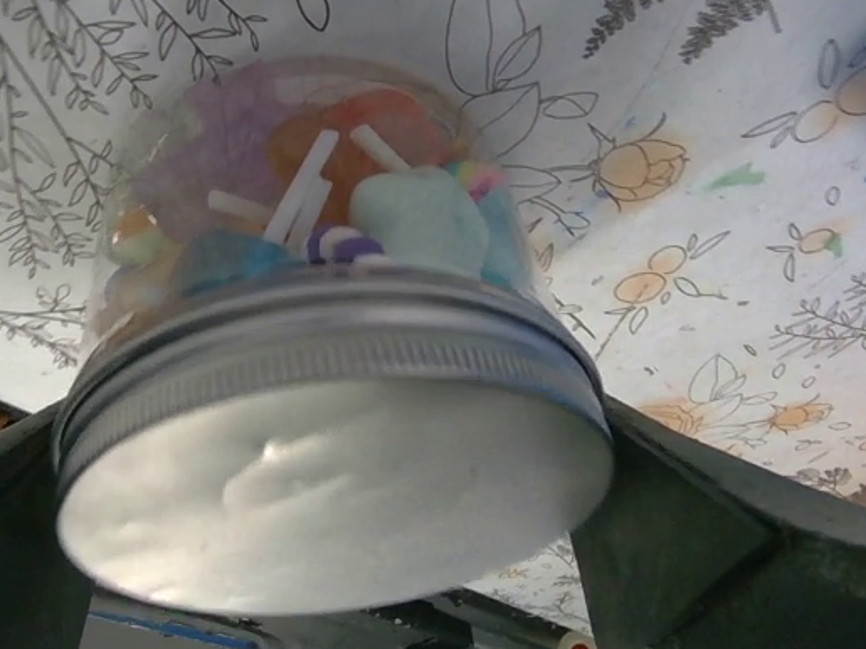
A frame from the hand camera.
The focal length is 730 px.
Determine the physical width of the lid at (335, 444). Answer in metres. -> 0.073 metres
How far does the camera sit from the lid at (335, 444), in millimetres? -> Depth: 90 millimetres.
